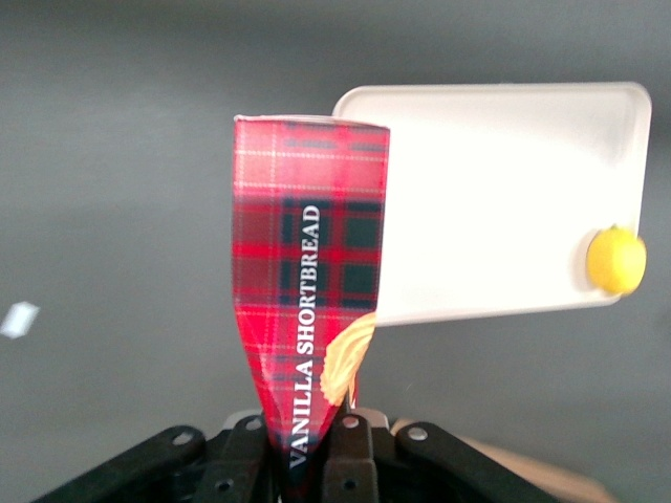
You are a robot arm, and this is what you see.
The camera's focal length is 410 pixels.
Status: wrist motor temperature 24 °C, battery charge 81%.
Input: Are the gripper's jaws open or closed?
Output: Closed around an item
Input: Where along the depth axis is the spot at column 209, row 74, counting from the camera? Answer in a sentence.
Output: The distance from the camera to the spot at column 209, row 74 is 41.5 cm.
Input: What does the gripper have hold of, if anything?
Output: A red tartan shortbread package
Input: How big is the depth gap between the spot at column 73, row 225 and the spot at column 328, row 275? Answer in a sentence.
Output: The spot at column 73, row 225 is farther from the camera than the spot at column 328, row 275 by 31.9 cm.
Input: How far does the box located at column 310, row 313 lie from the point of view of this shot? Answer in a sentence.
Output: The z-distance from the camera to the box located at column 310, row 313 is 10.4 cm.
Input: Distance, the box located at column 310, row 313 to the spot at column 57, row 227? Answer in a sentence.
Output: In the real scene, the box located at column 310, row 313 and the spot at column 57, row 227 are separated by 42.8 cm, point to point.
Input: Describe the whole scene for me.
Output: A black gripper holds a red tartan package labelled "Vanilla Shortbread" above a grey surface. Behind it is a white rectangular tray with a yellow, lemon-like object at its lower right corner. A small white object lies on the surface at the far left.
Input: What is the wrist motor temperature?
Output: The wrist motor temperature is 24 °C.
